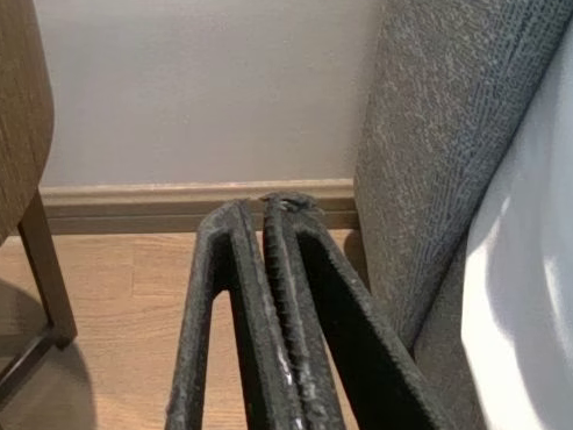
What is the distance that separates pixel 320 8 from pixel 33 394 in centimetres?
62.0

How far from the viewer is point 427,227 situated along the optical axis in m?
0.566

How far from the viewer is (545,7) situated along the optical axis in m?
0.371

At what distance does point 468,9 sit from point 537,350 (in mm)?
196

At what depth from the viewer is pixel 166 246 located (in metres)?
1.154

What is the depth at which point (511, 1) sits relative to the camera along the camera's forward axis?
379 mm

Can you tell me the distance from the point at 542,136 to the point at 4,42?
0.910 feet

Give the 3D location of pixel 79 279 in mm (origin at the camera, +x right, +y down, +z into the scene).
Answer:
(-314, 98, 1112)

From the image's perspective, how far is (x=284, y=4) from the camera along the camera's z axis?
0.726 meters

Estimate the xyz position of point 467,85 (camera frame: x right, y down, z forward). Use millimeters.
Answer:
(97, -71, 446)

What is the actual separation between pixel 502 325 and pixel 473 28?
189 millimetres

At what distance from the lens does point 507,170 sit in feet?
1.530

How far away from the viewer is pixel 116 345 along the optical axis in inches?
41.22

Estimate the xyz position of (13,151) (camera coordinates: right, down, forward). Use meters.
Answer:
(-0.145, -0.034, 0.385)

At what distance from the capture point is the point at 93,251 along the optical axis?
1135 millimetres

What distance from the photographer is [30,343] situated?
96.4 centimetres
